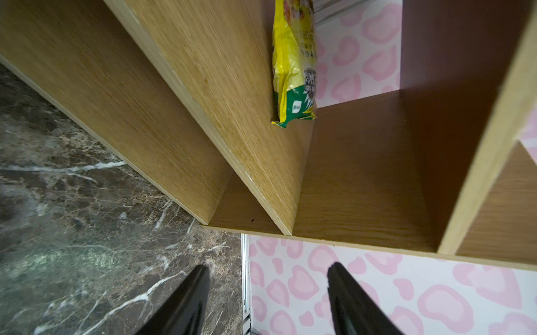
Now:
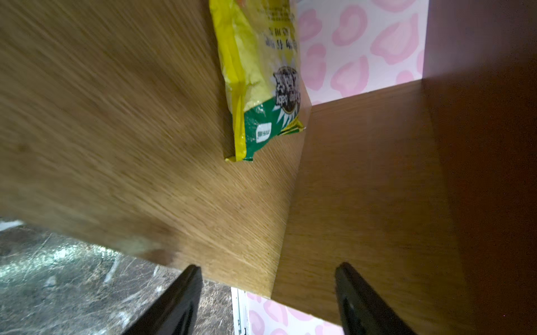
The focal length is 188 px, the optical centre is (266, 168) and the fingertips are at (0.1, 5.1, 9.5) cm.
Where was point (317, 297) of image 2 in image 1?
[327, 229]
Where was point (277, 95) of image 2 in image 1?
[306, 84]
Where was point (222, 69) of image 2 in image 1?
[274, 65]
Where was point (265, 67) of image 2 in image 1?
[301, 65]
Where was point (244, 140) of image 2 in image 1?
[285, 109]
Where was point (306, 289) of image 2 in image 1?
[319, 225]
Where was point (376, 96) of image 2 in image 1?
[366, 101]
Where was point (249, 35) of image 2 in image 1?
[294, 45]
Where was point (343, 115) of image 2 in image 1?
[342, 114]
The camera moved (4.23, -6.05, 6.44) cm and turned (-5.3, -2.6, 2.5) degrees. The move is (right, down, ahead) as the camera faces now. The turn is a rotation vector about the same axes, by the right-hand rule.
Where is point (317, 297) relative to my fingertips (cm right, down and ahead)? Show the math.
In image 1: (327, 229)
Lens distortion: small
Without the rotation = (327, 229) rotated by (5.3, 2.6, -2.5) degrees = (337, 208)
Parallax in y = 208 - 297 = -89 px
Pixels from centre = 208 - 168 = 40 px
Depth = (focal length * move down - pixels from centre * move ahead) / parallax = (188 * (-6.05) - 40 * 6.44) / (-89) = (-1137.4 - 257.6) / (-89) = -1395 / (-89) = 15.7 cm
Right of the camera ~ 4.2 cm
Down from the camera ~ 10.1 cm
From the fingertips = (right, down, depth) - fingertips = (4.2, 10.1, 15.7) - (0.1, 5.1, 9.5) = (4.1, 5.0, 6.2) cm
Would closing now pinch that exact spot? no
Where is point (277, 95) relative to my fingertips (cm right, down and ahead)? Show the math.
In image 1: (306, 84)
Lens distortion: small, but non-square pixels can throw off triangulation
Depth by eye ~ 14.0 cm
Right of the camera ~ 0.8 cm
Down from the camera ~ -5.1 cm
From the fingertips = (right, down, depth) - fingertips = (0.8, -5.1, 14.0) - (0.1, 5.1, 9.5) = (0.7, -10.2, 4.5) cm
Would closing now pinch that exact spot? no
